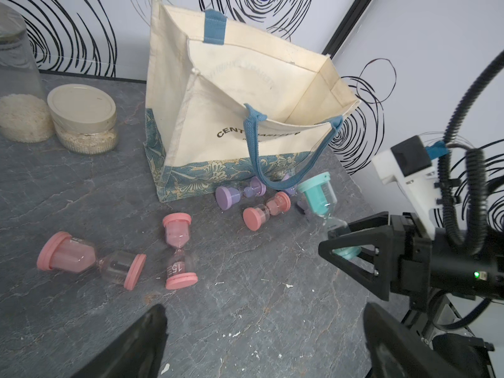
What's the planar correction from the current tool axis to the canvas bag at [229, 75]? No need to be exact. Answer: You'd move 0.06 meters to the left and 0.09 meters up.
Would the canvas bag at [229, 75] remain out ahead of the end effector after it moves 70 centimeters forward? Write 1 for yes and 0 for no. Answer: 0
